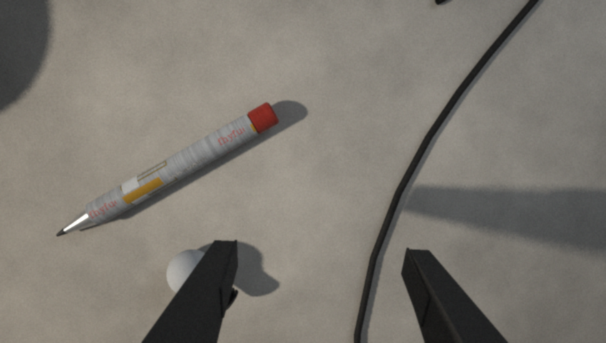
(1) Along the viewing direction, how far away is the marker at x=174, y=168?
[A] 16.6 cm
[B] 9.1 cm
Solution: A
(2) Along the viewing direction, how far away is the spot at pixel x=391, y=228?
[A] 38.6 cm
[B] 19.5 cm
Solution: B
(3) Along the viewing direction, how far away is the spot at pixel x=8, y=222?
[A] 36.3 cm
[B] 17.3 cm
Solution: B
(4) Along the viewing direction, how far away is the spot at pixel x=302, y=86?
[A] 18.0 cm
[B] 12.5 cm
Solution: A
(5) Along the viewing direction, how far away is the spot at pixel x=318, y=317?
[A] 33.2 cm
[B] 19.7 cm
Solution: B
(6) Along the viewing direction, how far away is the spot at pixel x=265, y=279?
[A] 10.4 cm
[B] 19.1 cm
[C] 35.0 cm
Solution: B
